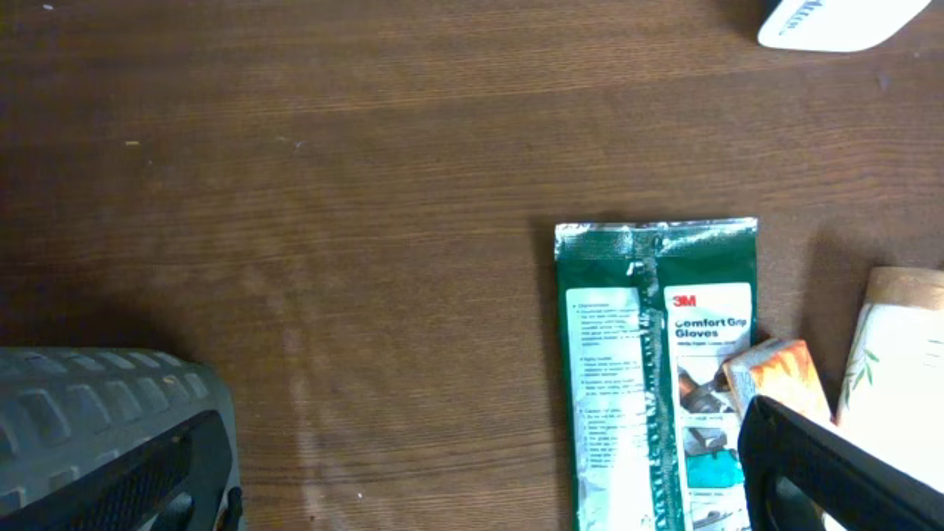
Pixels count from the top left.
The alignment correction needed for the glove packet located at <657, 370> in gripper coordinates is 0.124 m right and 0.134 m down.
